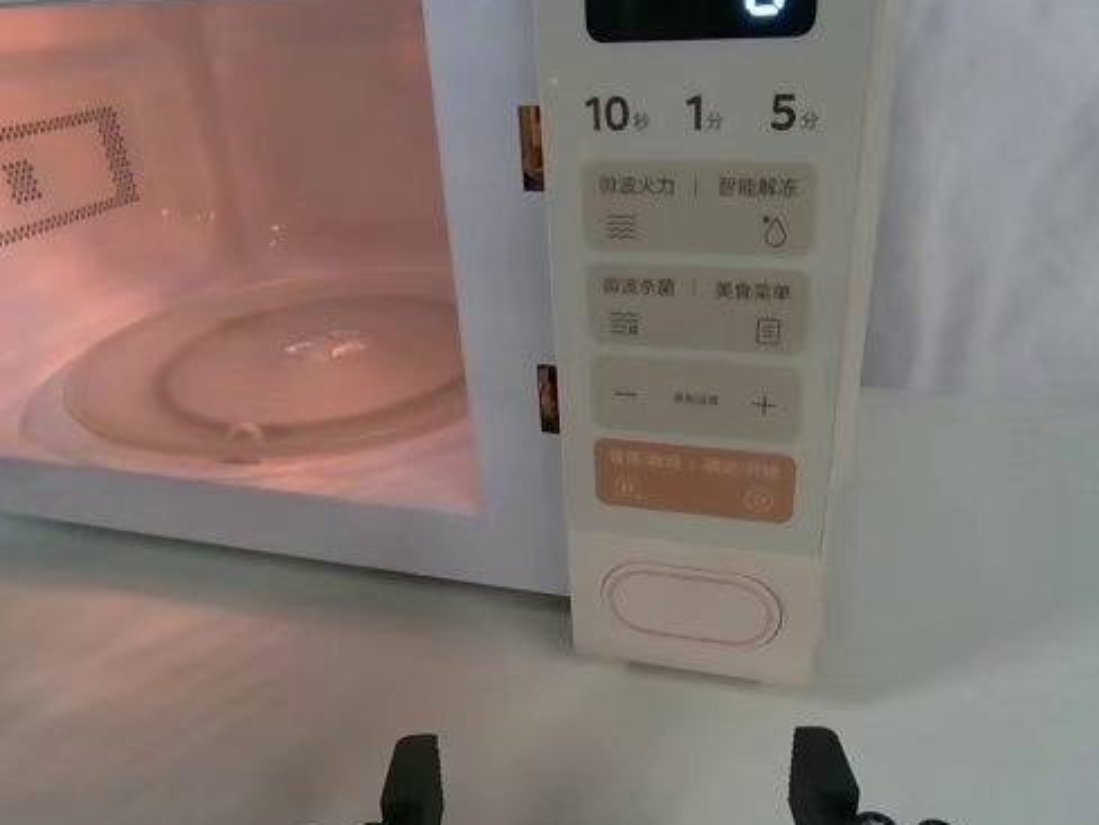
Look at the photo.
Question: How long is the button at pixel (657, 599) in reality, in meters?
Answer: about 0.056 meters

